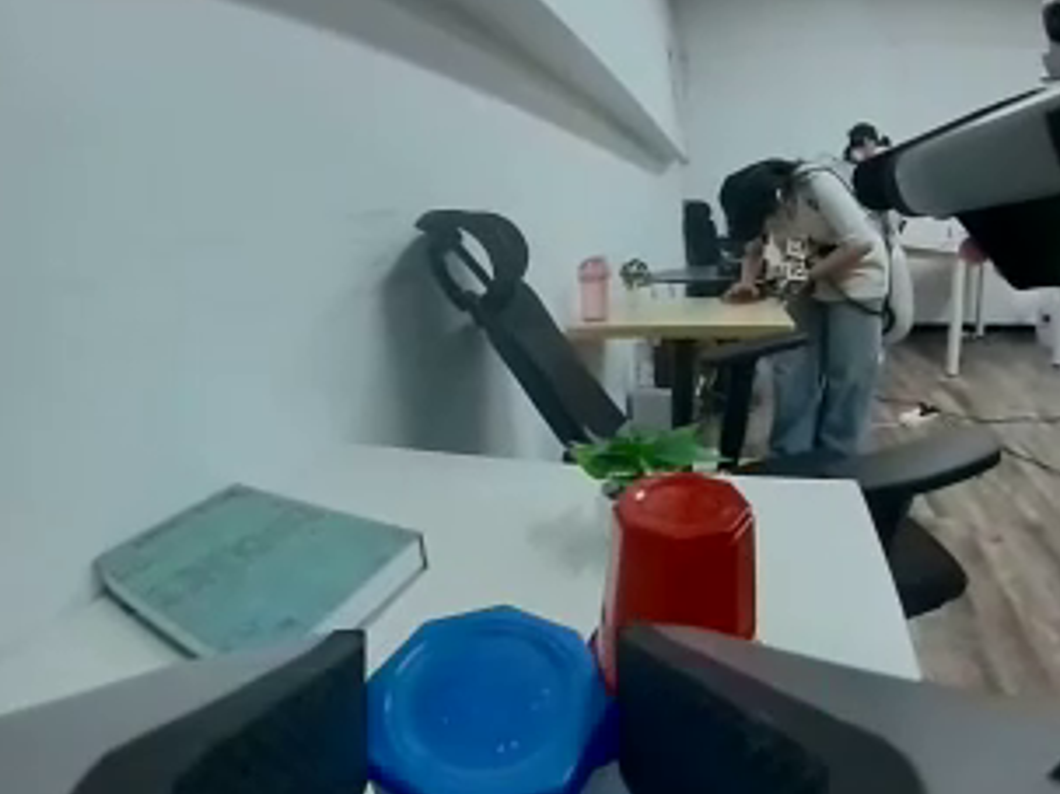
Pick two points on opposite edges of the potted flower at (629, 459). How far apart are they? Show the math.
True size ≈ 9.3 cm
Edges: (584, 474), (694, 439)
Size in pixels = √((694 - 584)² + (474 - 439)²) = 115 px
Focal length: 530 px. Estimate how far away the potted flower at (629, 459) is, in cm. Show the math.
Distance = focal length · true size / size in pixels = 530 · 9.3 / 115 = 42.9 cm
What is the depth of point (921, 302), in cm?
339.6
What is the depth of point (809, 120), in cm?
345.8
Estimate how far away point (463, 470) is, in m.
0.59
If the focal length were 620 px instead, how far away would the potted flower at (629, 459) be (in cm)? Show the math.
Distance = focal length · true size / size in pixels = 620 · 9.3 / 115 = 50.1 cm
